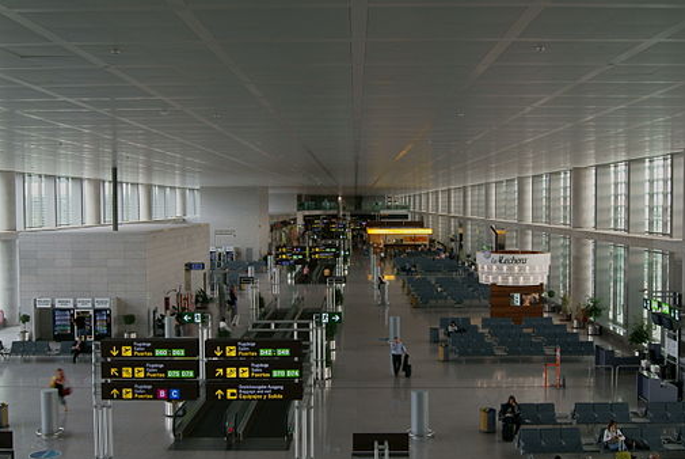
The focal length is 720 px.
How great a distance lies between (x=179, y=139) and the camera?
1989 cm

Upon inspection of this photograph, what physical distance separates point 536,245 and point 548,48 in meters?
36.7

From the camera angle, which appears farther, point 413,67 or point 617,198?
point 617,198

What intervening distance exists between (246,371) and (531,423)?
7483mm

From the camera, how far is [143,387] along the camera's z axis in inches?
542

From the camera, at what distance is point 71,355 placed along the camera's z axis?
88.1 ft

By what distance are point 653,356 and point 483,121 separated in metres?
13.2

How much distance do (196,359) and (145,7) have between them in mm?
8356

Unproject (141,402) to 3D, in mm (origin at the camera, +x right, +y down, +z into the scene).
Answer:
(-5731, 4939, 20541)

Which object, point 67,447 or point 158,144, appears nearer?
point 67,447

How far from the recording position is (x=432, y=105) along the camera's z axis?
13.6 metres

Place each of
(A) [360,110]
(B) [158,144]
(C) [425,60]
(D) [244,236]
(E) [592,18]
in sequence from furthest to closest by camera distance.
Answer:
(D) [244,236], (B) [158,144], (A) [360,110], (C) [425,60], (E) [592,18]

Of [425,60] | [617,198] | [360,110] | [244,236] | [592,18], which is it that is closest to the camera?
[592,18]

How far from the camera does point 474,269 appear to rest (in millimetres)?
51819

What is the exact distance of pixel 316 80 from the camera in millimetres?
10979

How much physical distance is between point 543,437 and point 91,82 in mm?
11338

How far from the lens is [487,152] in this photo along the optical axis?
989 inches

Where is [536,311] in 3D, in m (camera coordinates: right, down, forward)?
(9.21, 3.89, 34.07)

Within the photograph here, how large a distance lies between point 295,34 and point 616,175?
2831 cm

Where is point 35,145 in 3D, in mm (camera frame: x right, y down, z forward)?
(-8973, -2443, 21100)

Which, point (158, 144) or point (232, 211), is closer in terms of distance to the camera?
point (158, 144)

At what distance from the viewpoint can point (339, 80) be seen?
11.0m

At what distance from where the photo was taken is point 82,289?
95.8ft
